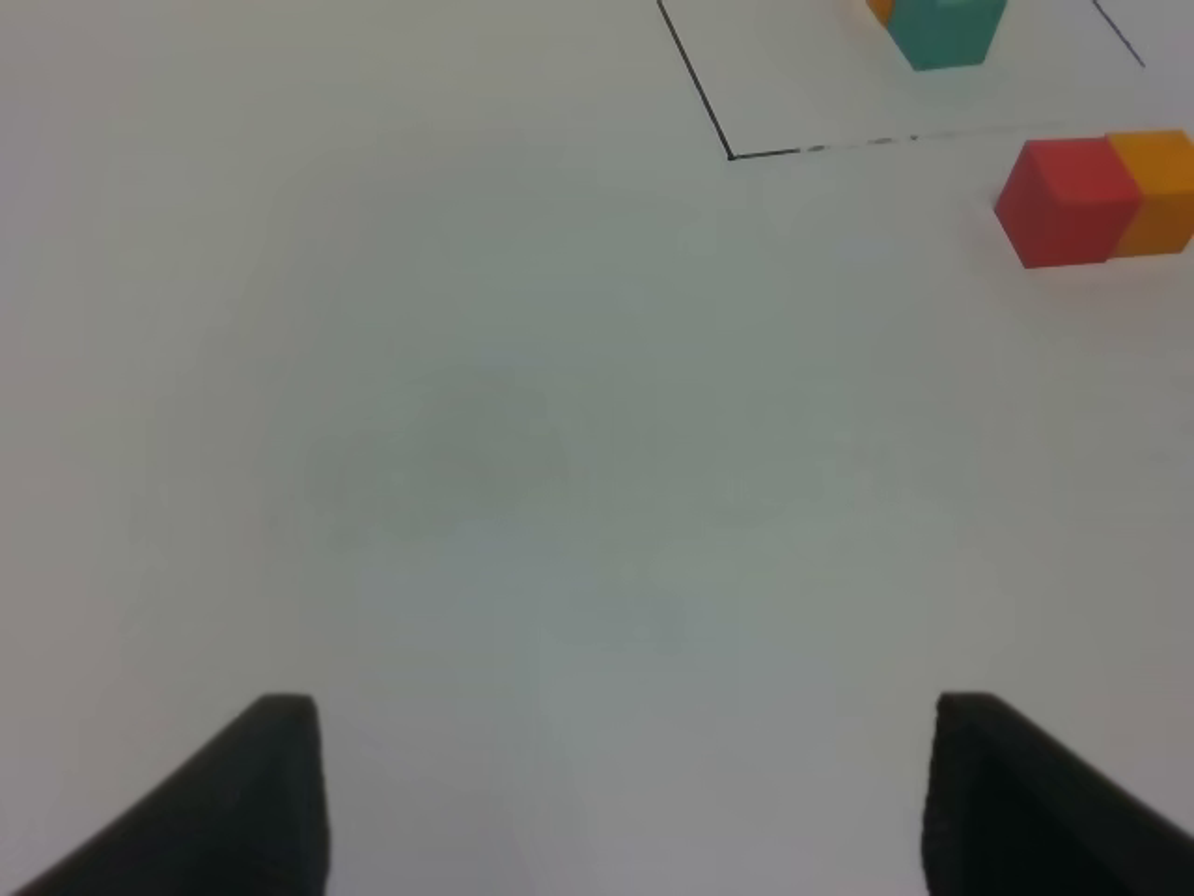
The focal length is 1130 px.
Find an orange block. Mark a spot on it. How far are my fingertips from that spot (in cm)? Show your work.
Where the fingertips would meet: pixel (638, 730), depth ≈ 12.4 cm
Orange block: pixel (1159, 157), depth ≈ 48.4 cm
Ahead = object depth - fingertip depth = 48.4 - 12.4 = 36.0 cm
Right of the fingertips ≈ 23.1 cm
Down from the fingertips ≈ -15.6 cm
Straight-line distance = sqrt(ahead^2 + right^2 + down^2) = sqrt(36.0^2 + 23.1^2 + (-15.6)^2) = 45.5 cm
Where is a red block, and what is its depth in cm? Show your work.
Location: (1068, 206)
Opposite edges: (996, 205), (1142, 200)
Size in pixels = sqrt((1142 - 996)^2 + (205 - 200)^2) = 146 px
Real size ≈ 6.0 cm
Depth = focal length * real size / size in pixels = 1130 * 6.0 / 146 = 46.4 cm
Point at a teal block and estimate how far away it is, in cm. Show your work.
Location: (935, 32)
Opposite edges: (890, 35), (993, 35)
Size in pixels = 993 - 890 = 103 px
Real size ≈ 5.1 cm
Depth = focal length * real size / size in pixels = 1130 * 5.1 / 103 = 56.0 cm
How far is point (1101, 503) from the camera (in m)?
0.423
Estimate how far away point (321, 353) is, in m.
0.445
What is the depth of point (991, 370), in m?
0.460
